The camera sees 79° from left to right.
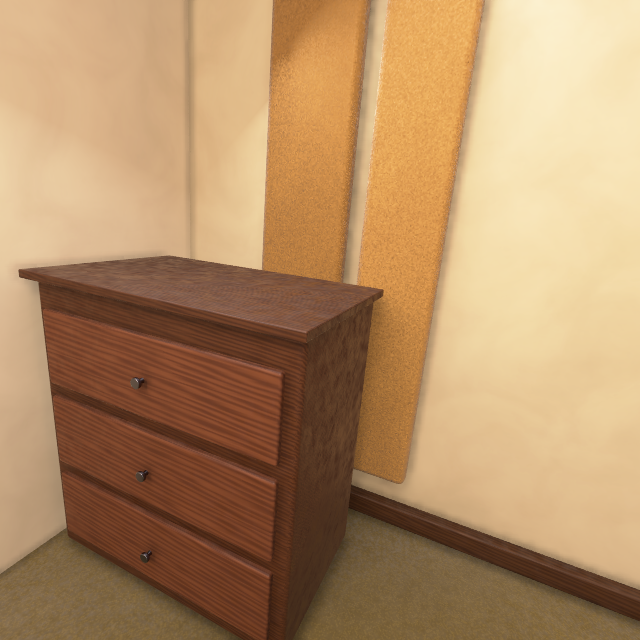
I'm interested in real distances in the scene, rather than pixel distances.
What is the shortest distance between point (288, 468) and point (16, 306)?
3.651ft

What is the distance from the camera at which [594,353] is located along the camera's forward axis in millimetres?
1419

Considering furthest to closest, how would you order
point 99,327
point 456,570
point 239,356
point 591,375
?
point 456,570 → point 591,375 → point 99,327 → point 239,356

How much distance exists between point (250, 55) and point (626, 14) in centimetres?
136.7

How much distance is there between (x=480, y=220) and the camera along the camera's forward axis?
147.8cm

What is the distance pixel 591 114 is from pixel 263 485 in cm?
155.8

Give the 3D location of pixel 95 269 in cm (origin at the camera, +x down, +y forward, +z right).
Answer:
(-18.4, 141.4, -81.6)

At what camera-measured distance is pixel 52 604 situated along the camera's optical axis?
4.544 ft

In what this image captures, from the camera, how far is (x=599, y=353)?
4.633 feet

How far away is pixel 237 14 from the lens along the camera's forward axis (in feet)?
5.560

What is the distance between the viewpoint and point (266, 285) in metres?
1.388

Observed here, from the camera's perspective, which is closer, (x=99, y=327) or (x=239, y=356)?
(x=239, y=356)

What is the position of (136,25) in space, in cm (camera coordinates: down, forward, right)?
(-118.9, 157.1, -74.1)

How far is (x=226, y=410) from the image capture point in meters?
1.087

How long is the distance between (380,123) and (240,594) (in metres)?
1.689

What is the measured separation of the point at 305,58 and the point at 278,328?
1194 millimetres

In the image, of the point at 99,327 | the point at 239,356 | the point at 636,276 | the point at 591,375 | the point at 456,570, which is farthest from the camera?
the point at 456,570

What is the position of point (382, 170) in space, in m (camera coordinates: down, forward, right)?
(-0.572, 1.489, 0.239)

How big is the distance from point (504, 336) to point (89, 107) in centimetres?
181.2

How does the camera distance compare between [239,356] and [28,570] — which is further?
[28,570]

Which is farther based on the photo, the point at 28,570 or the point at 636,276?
the point at 28,570

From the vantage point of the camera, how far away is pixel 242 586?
122.1 cm

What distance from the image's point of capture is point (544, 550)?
64.95 inches
